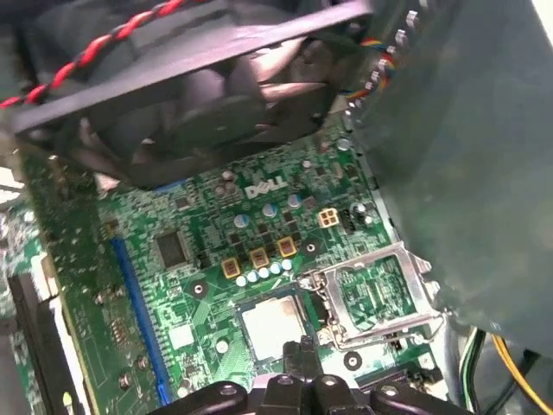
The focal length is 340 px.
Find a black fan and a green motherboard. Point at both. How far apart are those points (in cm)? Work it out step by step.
Black fan: at (221, 81), depth ≈ 10.6 cm
Green motherboard: at (219, 244), depth ≈ 21.6 cm
Gap in the image plane ≈ 6.4 cm
Depth gap = 21.6 - 10.6 = 11.0 cm
Straight-line distance = √(gap in the image plane² + depth gap²) = √(6.4² + 11.0²) = 12.7 cm
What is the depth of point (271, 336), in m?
0.207
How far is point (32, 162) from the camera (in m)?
0.153
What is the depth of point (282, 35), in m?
0.079
